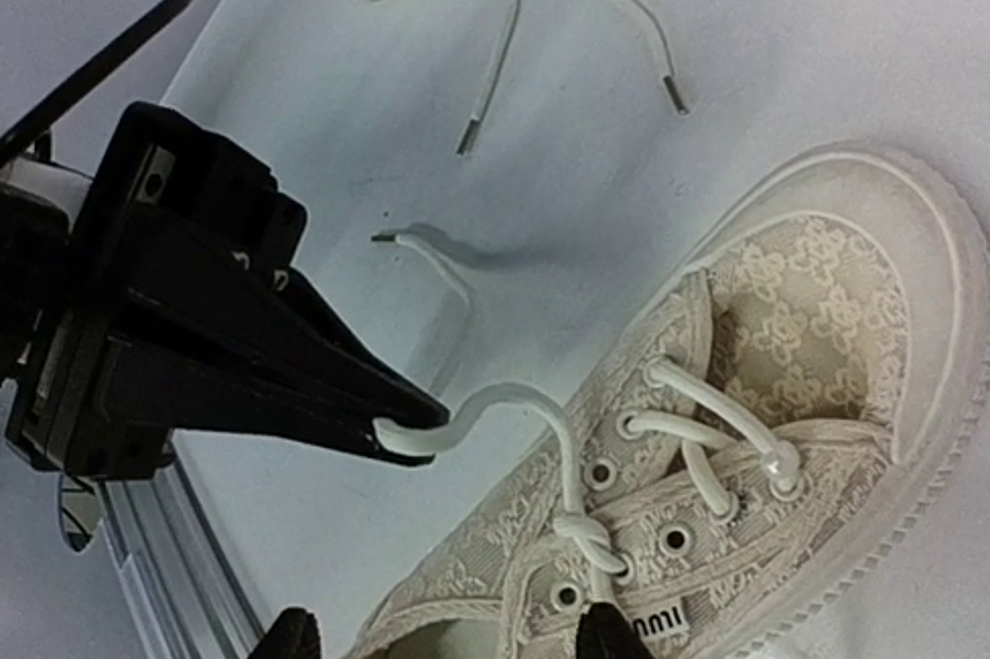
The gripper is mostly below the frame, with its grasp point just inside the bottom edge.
(1) How far would my fingertips travel in a straight line to get to the eyelet at pixel [567, 595]?
A. 1.8 inches
B. 3.4 inches
Solution: B
(2) How far is it from the fingertips to the shoe at pixel [851, 339]?
A. 2.9 inches
B. 4.9 inches
Solution: B
